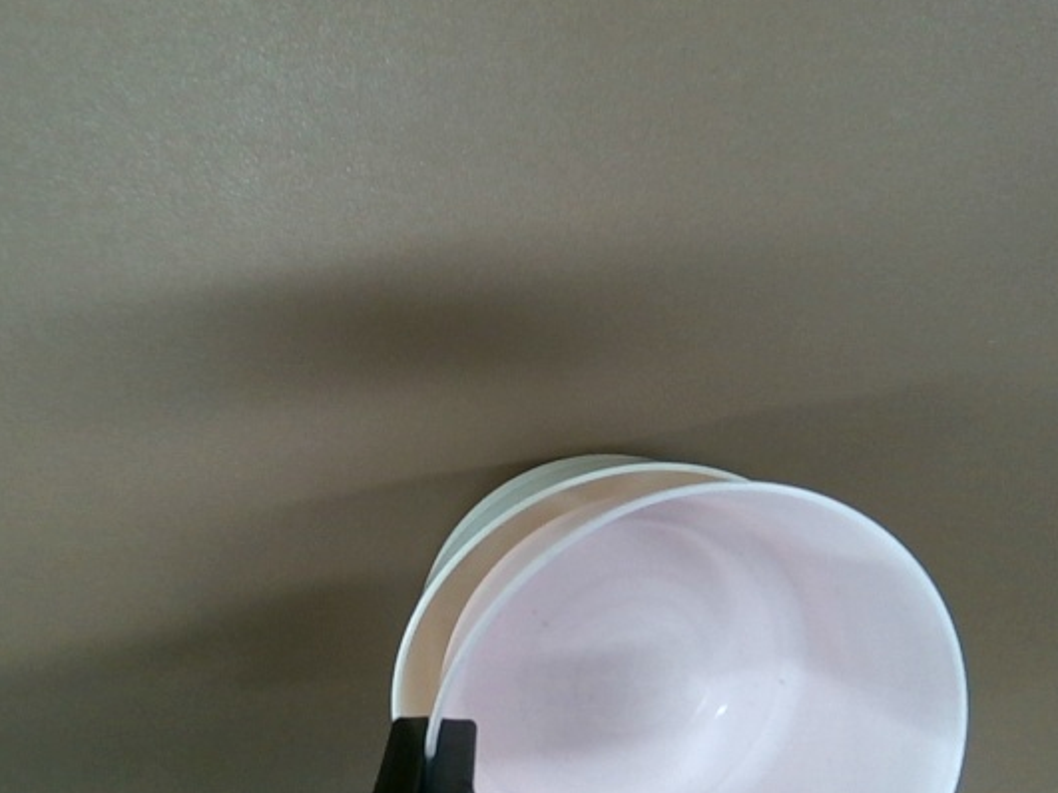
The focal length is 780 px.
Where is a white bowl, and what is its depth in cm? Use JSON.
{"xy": [716, 672], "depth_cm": 21.4}
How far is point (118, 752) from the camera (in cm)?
22.1
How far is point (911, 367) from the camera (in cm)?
21.8
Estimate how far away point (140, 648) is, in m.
0.21
